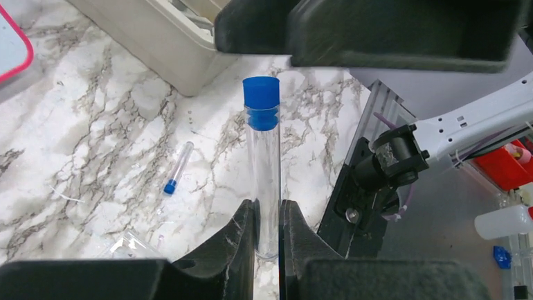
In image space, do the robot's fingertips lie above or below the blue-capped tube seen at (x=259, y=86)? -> Below.
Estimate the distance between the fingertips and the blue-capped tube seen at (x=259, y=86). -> 6.8 centimetres.
